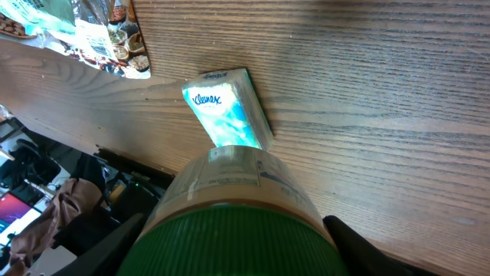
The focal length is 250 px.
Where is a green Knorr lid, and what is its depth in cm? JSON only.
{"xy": [223, 240], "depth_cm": 5.9}
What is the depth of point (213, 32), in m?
0.175
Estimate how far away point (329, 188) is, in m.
0.241
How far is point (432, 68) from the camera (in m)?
0.127
